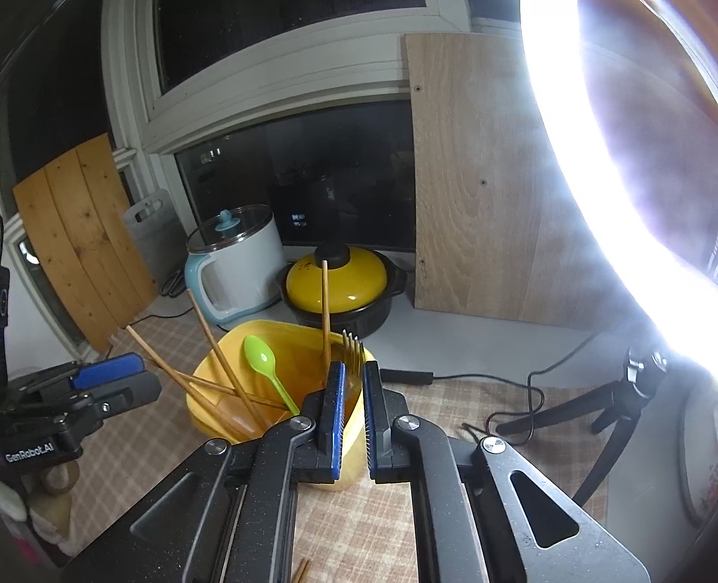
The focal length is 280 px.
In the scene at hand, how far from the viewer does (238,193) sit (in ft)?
1.85

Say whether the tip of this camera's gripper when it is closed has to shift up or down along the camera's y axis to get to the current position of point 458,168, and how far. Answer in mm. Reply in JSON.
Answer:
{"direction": "up", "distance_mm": 198}

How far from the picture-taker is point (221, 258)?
390 millimetres

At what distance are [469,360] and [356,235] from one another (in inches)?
12.83

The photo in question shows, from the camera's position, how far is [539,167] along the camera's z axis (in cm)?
25.5

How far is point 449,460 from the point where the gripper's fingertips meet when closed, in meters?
0.07

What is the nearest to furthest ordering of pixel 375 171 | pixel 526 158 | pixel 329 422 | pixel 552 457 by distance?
pixel 329 422, pixel 552 457, pixel 526 158, pixel 375 171

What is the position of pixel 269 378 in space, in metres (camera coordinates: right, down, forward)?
(-0.080, 0.075, 0.243)

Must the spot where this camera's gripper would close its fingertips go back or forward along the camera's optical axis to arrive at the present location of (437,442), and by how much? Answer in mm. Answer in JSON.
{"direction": "back", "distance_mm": 61}

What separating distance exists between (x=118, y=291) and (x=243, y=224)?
38.0cm

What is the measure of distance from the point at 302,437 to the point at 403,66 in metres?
0.40

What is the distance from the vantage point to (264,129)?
439mm

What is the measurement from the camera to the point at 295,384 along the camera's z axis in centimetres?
26.0

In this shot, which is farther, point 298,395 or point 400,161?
point 400,161

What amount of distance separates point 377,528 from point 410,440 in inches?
8.67

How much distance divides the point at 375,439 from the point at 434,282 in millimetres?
350

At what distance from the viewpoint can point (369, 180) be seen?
45.6 cm

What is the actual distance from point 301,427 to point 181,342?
470mm

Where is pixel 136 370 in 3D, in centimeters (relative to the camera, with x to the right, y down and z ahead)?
(-15.4, 5.1, 14.5)

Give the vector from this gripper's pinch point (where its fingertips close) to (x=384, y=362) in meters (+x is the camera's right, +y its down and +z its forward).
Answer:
(0.039, 0.049, 0.234)

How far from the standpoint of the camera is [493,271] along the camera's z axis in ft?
1.17

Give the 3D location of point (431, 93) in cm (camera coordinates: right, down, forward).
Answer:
(9.4, -24.8, 25.6)

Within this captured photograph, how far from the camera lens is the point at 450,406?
293 millimetres

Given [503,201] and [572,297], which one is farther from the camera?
[572,297]

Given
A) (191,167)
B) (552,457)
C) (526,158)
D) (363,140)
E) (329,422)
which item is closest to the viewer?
(329,422)

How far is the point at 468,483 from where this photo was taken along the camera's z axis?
0.06 m

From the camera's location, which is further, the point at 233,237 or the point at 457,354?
the point at 233,237
